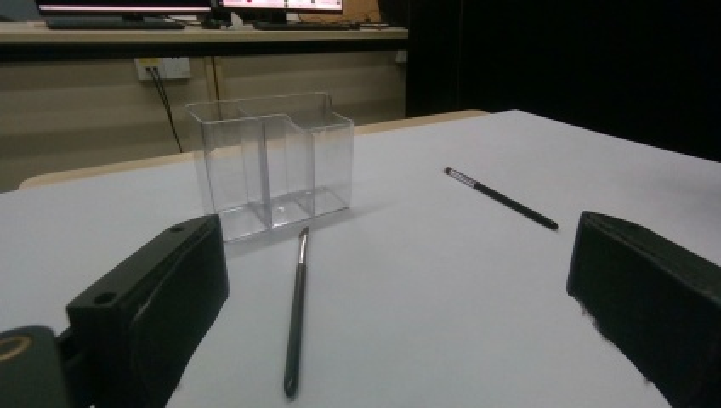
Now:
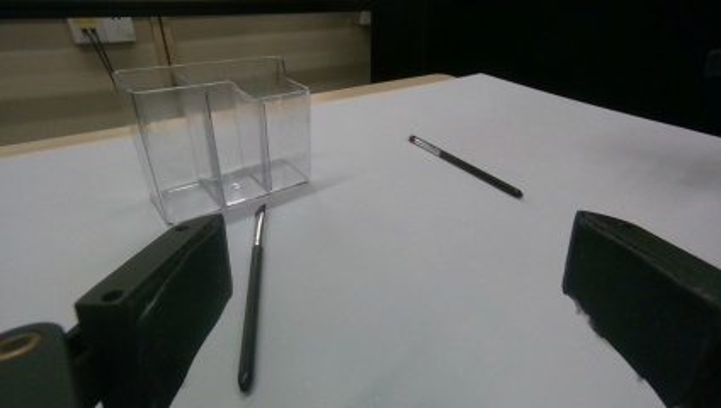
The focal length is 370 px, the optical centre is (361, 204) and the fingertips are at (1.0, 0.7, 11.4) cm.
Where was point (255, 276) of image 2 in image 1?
[299, 292]
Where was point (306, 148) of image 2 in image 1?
[348, 177]
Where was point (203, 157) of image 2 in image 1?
[254, 181]
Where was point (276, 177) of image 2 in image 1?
[318, 203]
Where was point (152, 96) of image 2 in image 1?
[217, 126]
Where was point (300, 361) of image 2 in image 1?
[340, 372]
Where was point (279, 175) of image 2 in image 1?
[321, 201]
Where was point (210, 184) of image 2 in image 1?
[258, 207]
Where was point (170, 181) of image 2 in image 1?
[224, 202]
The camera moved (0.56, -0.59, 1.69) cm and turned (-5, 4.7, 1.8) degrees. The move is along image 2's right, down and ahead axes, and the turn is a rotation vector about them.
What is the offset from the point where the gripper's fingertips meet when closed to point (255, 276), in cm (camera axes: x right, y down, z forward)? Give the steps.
Match in image 1: (299, 292)
Lens distortion: small
Corrected for the turn = (299, 292) rotated by (5, -4.7, -1.8) degrees = (271, 262)
Disparity in x = 271 - 255 = 16 px
Pixels from centre = 271 - 361 = -90 px
Depth = (focal length * move right - pixels from centre * move ahead) / disparity = (370 * 0.56 - (-90) * 1.69) / 16 = (207.2 - (-152.1)) / 16 = 359.3 / 16 = 22.5 cm
Right of the camera = (x - centre x) * depth / focal length = (255 - 361) * 22.5 / 370 = -6.4 cm
Down from the camera = (y - centre y) * depth / focal length = (276 - 204) * 22.5 / 370 = 4.4 cm
From the fingertips = (right, down, depth) - fingertips = (-6.4, 4.4, 22.5) - (1.0, 0.7, 11.4) = (-7.4, 3.7, 11.1) cm
Between the fingers? no
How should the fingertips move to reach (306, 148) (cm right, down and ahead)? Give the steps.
Match in image 1: (348, 177)
Lens distortion: small, but the shift is too small to rely on once the turn is undone
Depth ~ 32.0 cm
Right of the camera = (x - centre x) * depth / focal length = (306 - 361) * 32.0 / 370 = -4.8 cm
Down from the camera = (y - centre y) * depth / focal length = (148 - 204) * 32.0 / 370 = -4.8 cm
From the fingertips = (right, down, depth) - fingertips = (-4.8, -4.8, 32.0) - (1.0, 0.7, 11.4) = (-5.8, -5.5, 20.6) cm
Between the fingers? no
